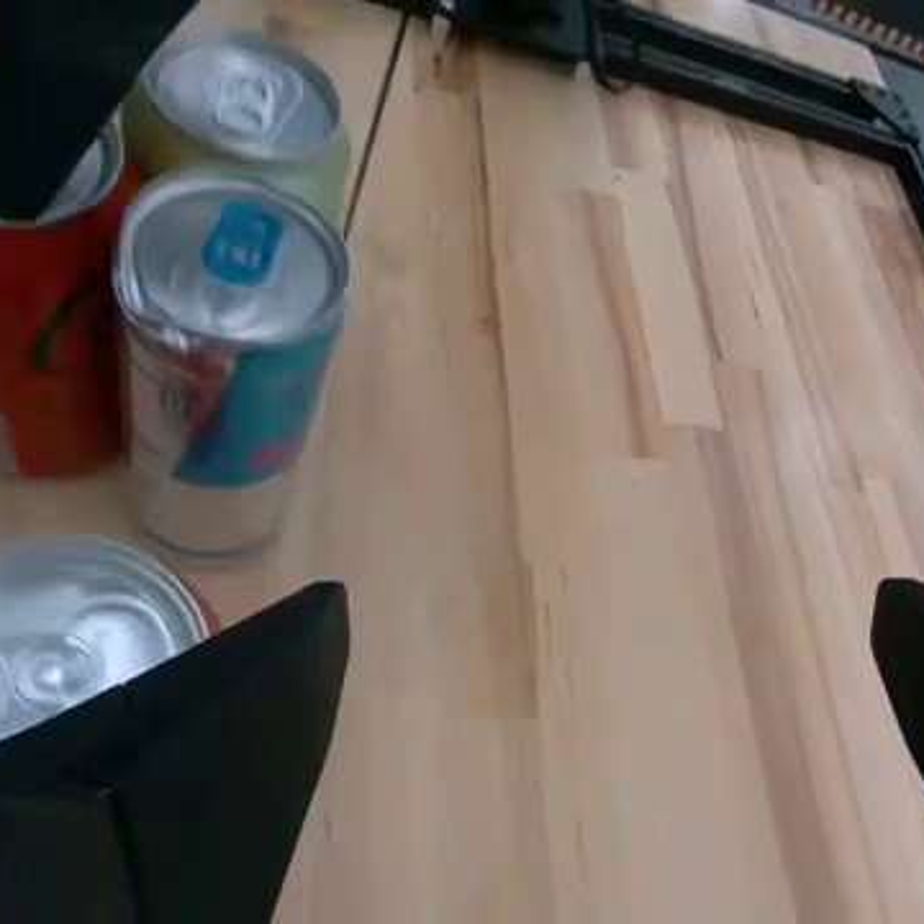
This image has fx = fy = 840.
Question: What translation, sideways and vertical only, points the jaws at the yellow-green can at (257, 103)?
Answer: left 0.091 metres; up 0.070 metres

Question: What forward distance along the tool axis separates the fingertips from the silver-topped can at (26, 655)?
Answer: about 0.031 metres

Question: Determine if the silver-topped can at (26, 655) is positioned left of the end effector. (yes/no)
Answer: yes

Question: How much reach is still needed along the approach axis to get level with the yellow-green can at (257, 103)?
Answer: about 0.158 metres

